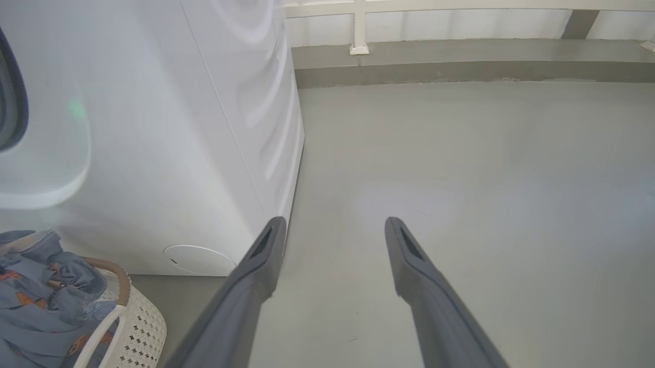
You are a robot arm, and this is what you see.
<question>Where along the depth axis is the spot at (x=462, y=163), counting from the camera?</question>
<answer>587 millimeters</answer>
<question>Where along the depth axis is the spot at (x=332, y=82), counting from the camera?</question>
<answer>898 millimeters</answer>
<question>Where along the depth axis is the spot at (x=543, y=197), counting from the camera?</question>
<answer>497 millimeters</answer>
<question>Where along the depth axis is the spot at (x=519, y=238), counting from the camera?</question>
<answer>441 millimeters</answer>
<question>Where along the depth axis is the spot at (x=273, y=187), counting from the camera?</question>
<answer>409 millimeters</answer>
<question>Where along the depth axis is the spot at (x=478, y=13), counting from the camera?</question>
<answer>906 millimeters</answer>
